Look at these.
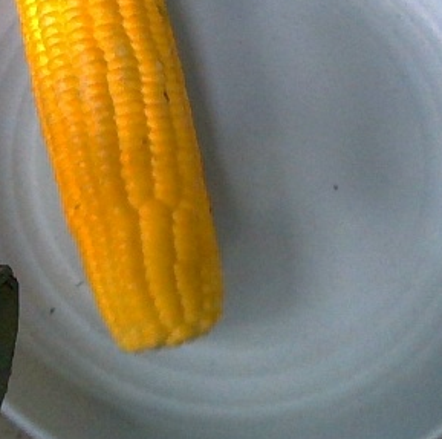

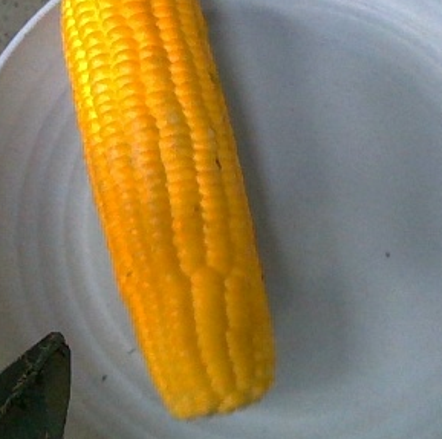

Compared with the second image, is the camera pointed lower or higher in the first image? Lower
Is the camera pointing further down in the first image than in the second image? Yes
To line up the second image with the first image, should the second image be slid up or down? Up
